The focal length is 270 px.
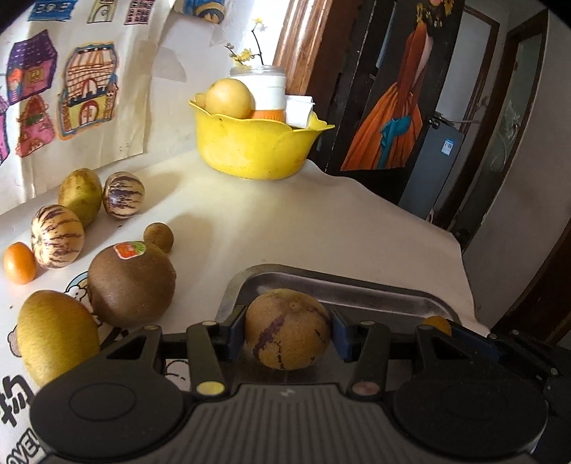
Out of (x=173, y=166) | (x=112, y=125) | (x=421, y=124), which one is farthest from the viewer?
(x=421, y=124)

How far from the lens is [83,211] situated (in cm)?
19.3

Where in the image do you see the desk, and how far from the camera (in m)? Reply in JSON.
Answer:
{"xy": [249, 221], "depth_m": 0.287}

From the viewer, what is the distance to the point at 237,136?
29.5 cm

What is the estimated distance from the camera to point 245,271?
0.21 metres

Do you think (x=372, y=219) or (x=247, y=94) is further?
(x=372, y=219)

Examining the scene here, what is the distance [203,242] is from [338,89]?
55.7cm

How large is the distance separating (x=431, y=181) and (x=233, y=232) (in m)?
1.72

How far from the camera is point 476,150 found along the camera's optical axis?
1651mm

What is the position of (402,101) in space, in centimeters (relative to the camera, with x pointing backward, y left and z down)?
(-79.1, -41.6, -53.3)

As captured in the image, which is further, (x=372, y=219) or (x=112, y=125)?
(x=372, y=219)

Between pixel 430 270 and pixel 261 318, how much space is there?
26.4 cm

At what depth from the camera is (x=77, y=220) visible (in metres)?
0.17

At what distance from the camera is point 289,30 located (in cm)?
35.0

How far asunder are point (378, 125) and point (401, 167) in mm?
436

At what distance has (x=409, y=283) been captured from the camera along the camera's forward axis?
27.1 cm

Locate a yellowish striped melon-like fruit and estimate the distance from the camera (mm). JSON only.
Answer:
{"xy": [287, 328], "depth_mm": 121}

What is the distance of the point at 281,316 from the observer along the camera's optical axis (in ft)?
0.41

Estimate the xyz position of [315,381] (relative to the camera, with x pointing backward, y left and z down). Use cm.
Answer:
(-15.7, -1.8, 8.6)

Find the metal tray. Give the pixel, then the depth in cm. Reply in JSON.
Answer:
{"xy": [342, 285], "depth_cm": 21.8}
